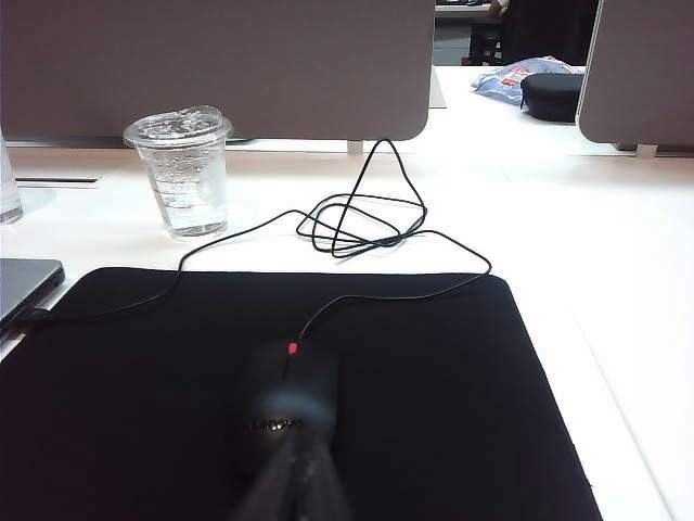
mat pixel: (434,369)
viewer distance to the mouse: 26.0 cm.
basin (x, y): No basin in this image.
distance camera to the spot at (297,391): 26.4 cm.
